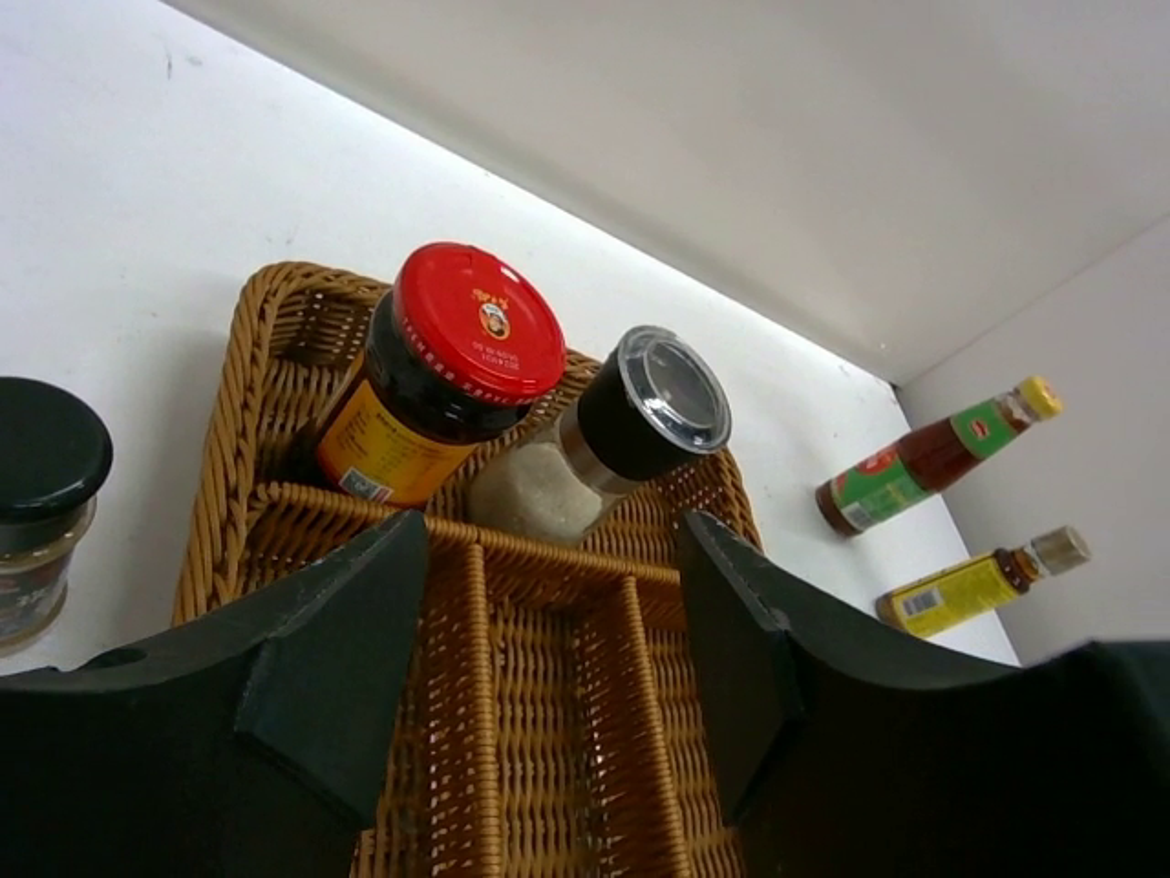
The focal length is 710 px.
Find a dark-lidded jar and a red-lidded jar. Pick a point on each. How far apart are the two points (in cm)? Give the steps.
Dark-lidded jar: pixel (55, 439), depth ≈ 17.8 cm
Red-lidded jar: pixel (465, 342), depth ≈ 23.1 cm
Offset in the image plane ≈ 10.1 cm
Depth offset = 23.1 - 17.8 = 5.3 cm
Straight-line distance = √(offset in the image plane² + depth offset²) = √(10.1² + 5.3²) = 11.4 cm
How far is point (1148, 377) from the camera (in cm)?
72.0
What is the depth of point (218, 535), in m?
0.234
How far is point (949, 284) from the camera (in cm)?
79.2
